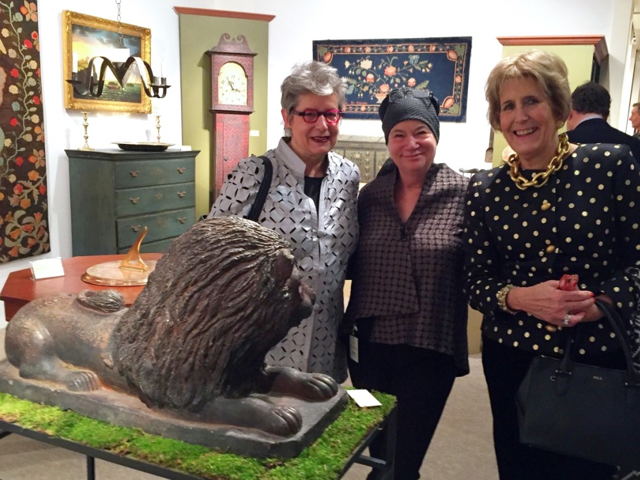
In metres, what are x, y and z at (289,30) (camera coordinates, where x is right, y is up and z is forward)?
(-0.32, 2.19, 6.17)

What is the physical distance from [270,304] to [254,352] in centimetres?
12

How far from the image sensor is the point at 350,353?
6.01 feet

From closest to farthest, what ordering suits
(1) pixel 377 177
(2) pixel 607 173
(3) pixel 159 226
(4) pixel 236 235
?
(4) pixel 236 235 → (2) pixel 607 173 → (1) pixel 377 177 → (3) pixel 159 226

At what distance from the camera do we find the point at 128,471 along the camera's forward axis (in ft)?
8.12

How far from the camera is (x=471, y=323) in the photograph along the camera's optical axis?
3.68 metres

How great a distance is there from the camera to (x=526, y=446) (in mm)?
1660

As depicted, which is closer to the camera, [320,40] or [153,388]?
[153,388]

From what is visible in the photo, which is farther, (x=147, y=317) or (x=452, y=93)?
(x=452, y=93)

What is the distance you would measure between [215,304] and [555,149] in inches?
37.4

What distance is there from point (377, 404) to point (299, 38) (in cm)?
537

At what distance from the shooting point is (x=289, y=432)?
1173 mm

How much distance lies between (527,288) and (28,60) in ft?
13.0

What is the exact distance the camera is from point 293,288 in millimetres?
1212

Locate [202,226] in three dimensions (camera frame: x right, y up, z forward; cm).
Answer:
(-24, 3, 123)

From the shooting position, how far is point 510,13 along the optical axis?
17.6ft

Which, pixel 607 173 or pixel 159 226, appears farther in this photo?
pixel 159 226

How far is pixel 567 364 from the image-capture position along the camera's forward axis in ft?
4.56

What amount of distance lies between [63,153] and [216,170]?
1.55 m

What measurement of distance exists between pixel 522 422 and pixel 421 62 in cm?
480

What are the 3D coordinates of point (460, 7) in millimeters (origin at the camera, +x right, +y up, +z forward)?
(1311, 2173, 5510)

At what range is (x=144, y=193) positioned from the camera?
15.3ft

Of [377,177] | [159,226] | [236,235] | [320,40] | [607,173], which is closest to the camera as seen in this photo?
[236,235]
